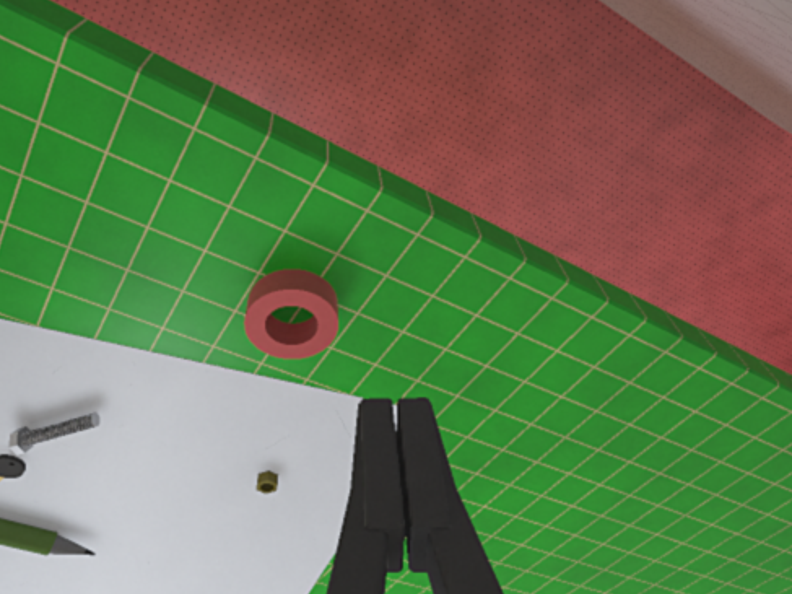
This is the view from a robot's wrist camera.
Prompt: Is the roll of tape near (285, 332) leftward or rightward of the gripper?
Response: Left.

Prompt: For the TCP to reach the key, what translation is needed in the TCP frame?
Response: Left 26.5 centimetres / down 26.7 centimetres / forward 19.6 centimetres.

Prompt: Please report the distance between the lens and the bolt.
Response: Around 40.1 centimetres.

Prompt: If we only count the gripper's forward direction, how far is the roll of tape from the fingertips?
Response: Around 18.9 centimetres.

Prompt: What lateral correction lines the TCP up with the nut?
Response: Left 7.1 centimetres.

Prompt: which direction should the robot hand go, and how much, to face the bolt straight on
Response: Left 22.9 centimetres / down 22.2 centimetres.

